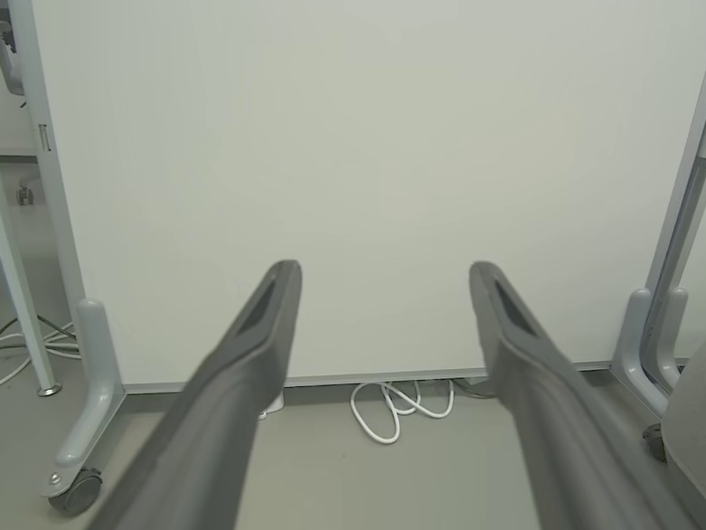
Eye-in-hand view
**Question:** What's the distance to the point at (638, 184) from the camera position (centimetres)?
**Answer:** Somewhere near 69.1 cm.

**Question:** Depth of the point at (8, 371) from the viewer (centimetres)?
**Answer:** Roughly 97.0 cm.

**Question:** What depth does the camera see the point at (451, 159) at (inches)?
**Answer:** It's 26.1 in away.

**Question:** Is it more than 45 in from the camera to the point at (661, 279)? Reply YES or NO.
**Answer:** NO

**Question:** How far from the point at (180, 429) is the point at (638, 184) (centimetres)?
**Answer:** Just about 82.0 cm.

